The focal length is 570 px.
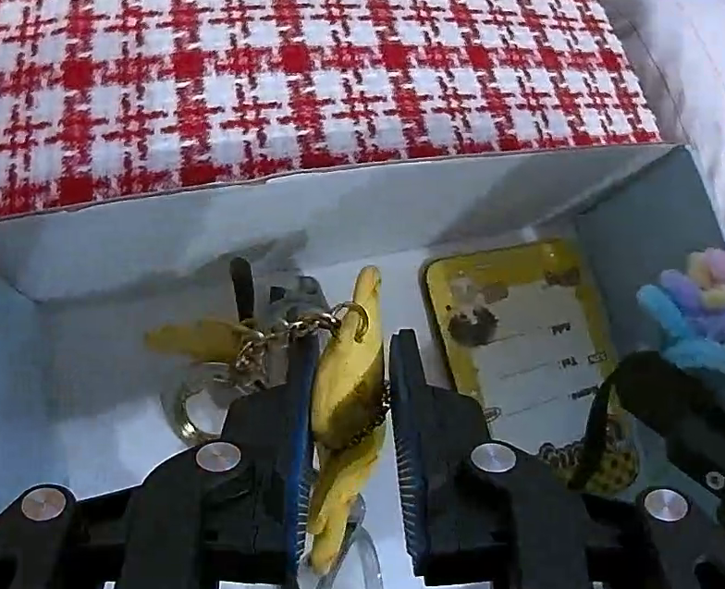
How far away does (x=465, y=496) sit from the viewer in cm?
7.9

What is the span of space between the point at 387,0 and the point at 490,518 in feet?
0.730

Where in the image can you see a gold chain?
[283, 337]

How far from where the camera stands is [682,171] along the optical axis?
6.67 inches

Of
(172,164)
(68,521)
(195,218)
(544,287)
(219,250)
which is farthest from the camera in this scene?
(544,287)

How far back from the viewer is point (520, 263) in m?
0.206

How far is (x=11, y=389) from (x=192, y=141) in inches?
4.27

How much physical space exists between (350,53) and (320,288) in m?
0.101

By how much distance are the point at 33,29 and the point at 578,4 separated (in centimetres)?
27.4

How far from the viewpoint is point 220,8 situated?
0.202 m

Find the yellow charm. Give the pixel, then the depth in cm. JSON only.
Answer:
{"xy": [349, 397], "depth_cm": 11.2}

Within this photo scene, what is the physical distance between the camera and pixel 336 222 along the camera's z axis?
155 mm

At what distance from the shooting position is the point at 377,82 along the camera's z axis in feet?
0.705

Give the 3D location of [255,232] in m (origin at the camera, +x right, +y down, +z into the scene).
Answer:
(-0.028, -0.016, 0.147)

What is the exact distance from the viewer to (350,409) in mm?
114

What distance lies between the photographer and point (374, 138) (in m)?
0.208

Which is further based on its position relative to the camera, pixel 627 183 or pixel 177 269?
pixel 627 183

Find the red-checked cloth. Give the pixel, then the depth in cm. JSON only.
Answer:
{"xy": [255, 46], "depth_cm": 20.3}

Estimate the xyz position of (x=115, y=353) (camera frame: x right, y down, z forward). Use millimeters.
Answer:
(-74, 20, 160)

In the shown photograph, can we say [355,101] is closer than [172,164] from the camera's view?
No
